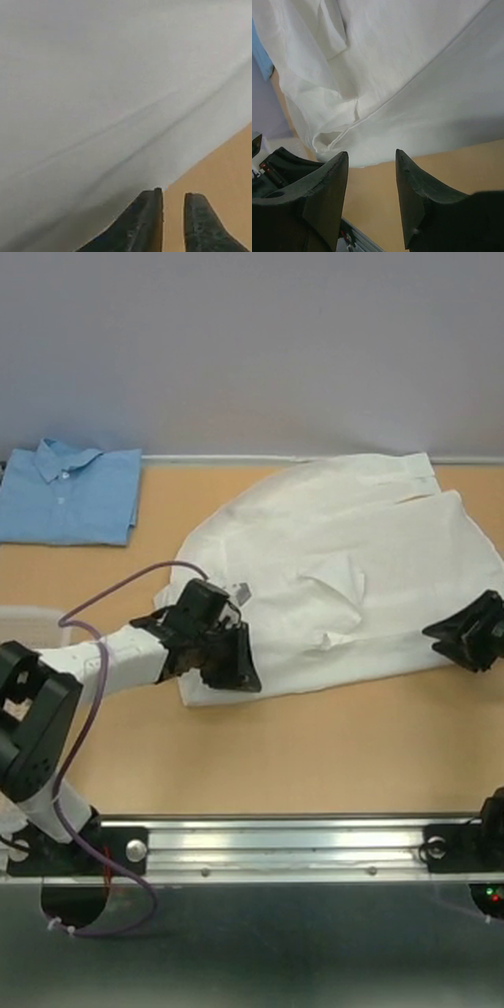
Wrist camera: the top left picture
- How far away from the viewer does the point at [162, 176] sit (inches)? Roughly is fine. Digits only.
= 7
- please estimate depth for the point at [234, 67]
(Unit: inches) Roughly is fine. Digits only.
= 7
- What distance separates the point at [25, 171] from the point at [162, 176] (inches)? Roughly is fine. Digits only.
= 2
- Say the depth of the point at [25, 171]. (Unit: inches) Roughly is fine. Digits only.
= 6
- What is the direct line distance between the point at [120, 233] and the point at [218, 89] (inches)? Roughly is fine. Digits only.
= 3
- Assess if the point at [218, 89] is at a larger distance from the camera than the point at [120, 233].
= yep
